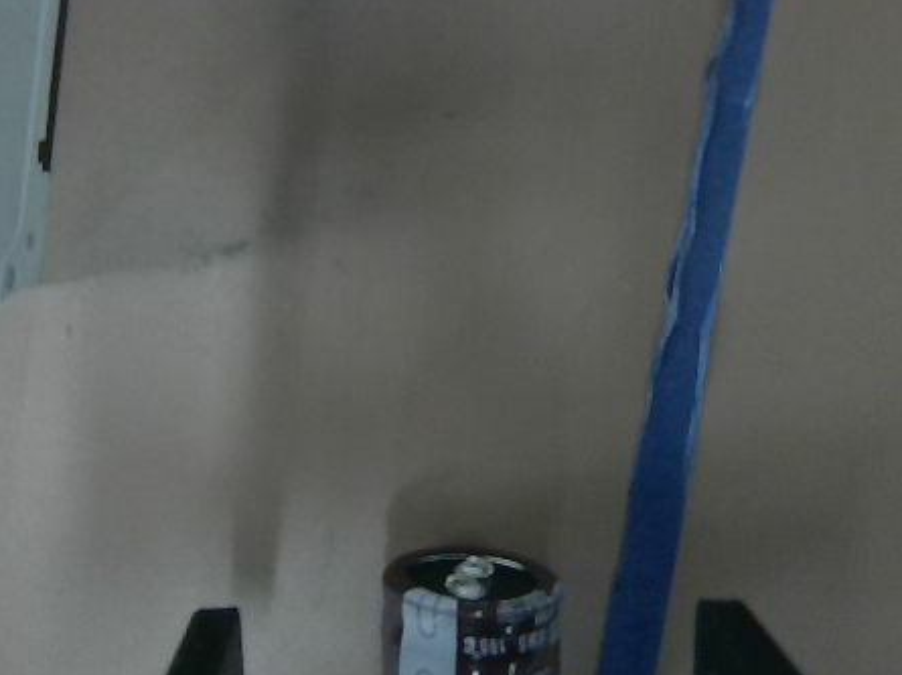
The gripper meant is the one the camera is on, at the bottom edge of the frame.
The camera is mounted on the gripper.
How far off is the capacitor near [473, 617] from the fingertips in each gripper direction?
Right: 0.000 metres; up: 0.011 metres; back: 0.015 metres
